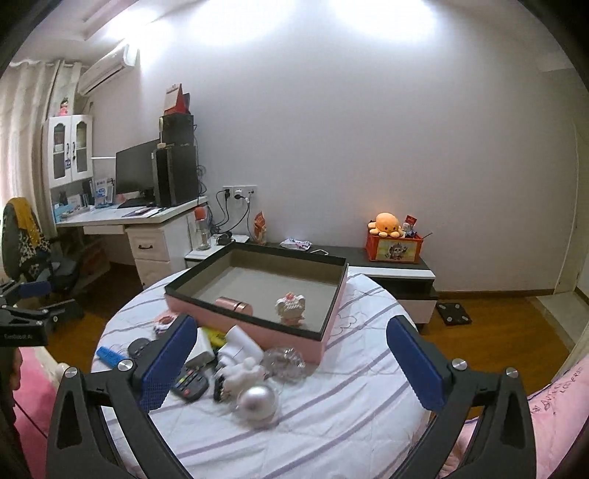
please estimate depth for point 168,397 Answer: I'd say 8.4 in.
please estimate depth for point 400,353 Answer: I'd say 3.5 in.
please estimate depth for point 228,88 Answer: I'd say 47.1 in.
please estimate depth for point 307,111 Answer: I'd say 47.5 in.
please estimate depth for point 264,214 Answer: I'd say 59.4 in.
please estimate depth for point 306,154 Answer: I'd say 51.9 in.
